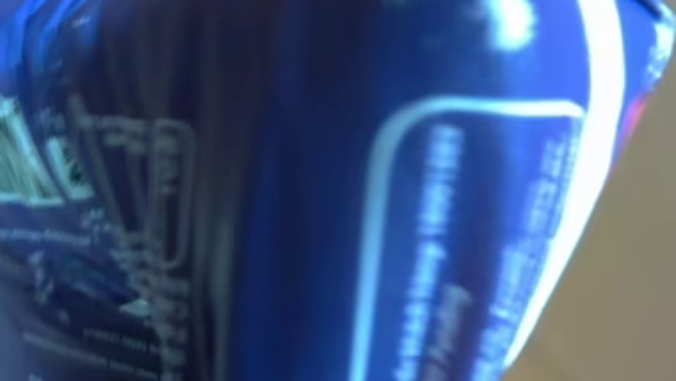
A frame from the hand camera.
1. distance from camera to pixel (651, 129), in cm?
38.3 centimeters
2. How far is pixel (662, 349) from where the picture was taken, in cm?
54.6 centimeters
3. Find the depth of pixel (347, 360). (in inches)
2.4 inches
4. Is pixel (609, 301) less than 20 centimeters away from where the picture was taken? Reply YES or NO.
NO
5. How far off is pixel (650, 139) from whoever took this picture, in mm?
389 millimeters
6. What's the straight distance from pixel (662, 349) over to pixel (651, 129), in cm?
25.9 centimeters
